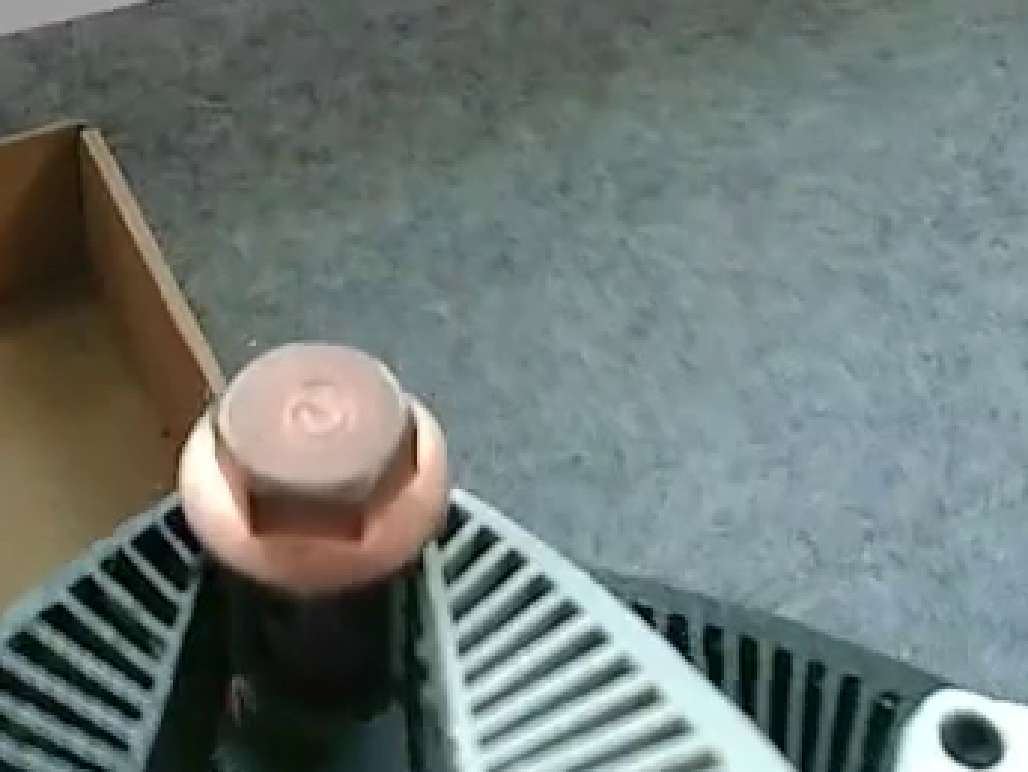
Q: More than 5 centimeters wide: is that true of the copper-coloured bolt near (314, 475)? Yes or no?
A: no
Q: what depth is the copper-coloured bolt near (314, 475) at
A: The picture puts the copper-coloured bolt near (314, 475) at a depth of 10.5 centimeters.
